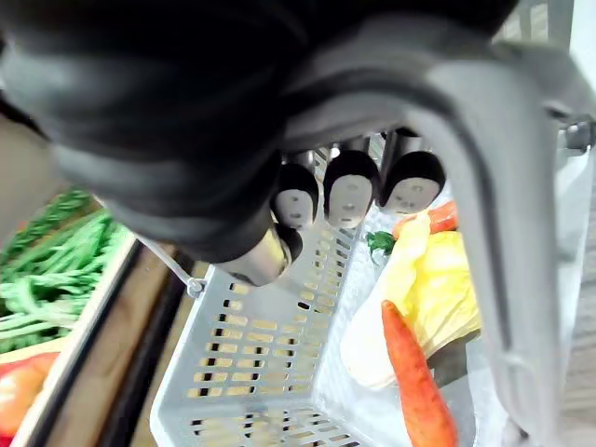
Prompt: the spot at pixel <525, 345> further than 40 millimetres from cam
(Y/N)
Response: Y

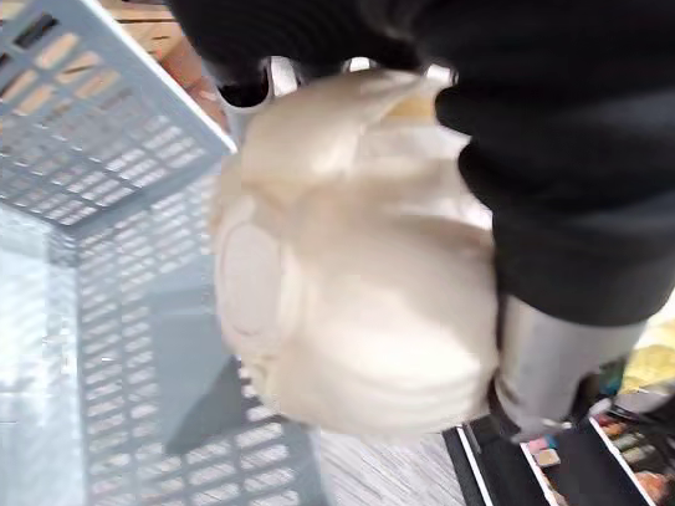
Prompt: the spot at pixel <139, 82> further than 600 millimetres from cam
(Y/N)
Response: N

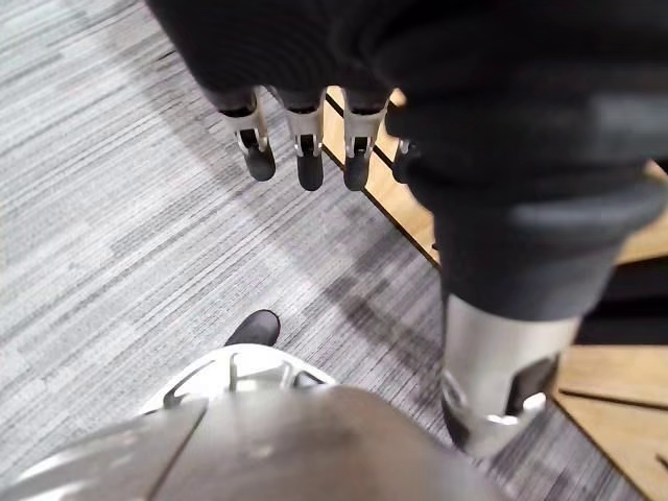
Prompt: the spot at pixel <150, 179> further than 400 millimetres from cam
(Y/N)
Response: Y

